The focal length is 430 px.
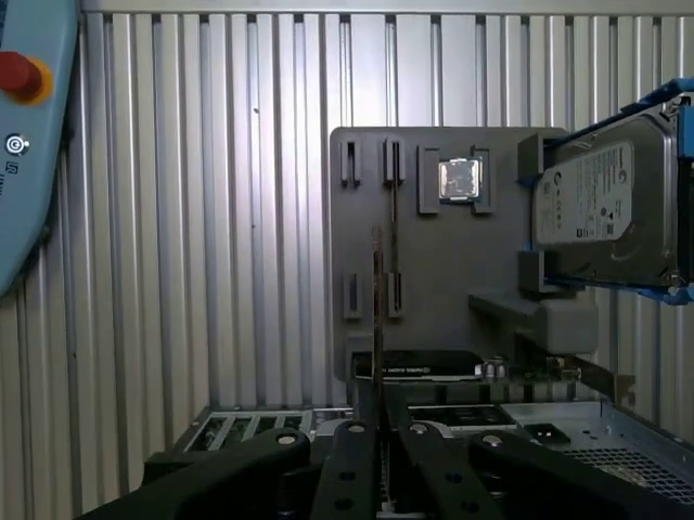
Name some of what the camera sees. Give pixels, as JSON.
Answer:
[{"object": "ram", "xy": [376, 314]}]

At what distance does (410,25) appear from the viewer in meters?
0.36

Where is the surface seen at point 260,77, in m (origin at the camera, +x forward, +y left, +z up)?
(0.359, 0.073, 0.158)

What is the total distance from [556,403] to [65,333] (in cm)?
42.5

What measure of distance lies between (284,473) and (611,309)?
1.233ft

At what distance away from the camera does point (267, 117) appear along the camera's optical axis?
36.0cm

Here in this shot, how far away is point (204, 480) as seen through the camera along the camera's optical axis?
87mm

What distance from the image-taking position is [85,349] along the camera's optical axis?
35.8cm

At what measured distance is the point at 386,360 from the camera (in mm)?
306

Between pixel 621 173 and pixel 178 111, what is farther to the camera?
pixel 178 111

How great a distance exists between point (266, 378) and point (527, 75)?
0.35 m

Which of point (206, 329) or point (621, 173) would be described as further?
point (206, 329)

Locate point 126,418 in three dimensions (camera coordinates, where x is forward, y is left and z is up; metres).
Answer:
(0.362, 0.189, -0.131)

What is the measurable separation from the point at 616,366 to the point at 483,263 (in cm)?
15.9

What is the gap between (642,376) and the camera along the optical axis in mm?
384

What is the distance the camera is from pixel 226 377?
365mm

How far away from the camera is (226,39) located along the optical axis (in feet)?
1.17

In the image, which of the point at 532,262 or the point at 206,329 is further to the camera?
the point at 206,329
